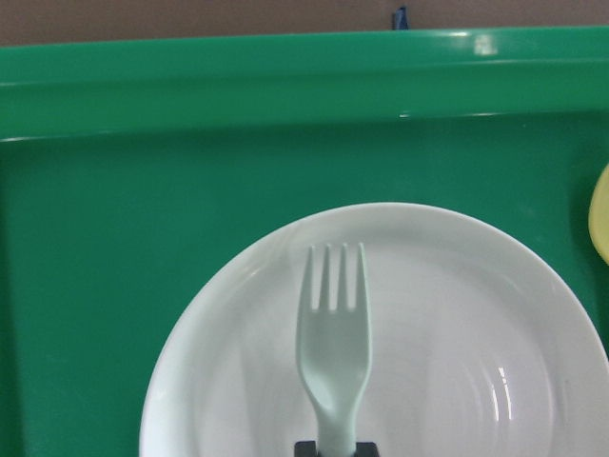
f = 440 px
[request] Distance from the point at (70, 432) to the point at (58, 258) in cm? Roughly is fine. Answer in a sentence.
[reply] The estimated distance from the point at (70, 432) to the point at (58, 258) is 7 centimetres.
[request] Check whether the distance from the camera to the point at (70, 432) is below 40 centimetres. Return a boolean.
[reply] true
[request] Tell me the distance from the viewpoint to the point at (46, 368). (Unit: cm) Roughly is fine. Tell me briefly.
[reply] The point at (46, 368) is at a depth of 17 centimetres.
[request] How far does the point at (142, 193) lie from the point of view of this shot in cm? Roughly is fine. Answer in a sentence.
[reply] The picture puts the point at (142, 193) at a depth of 18 centimetres.
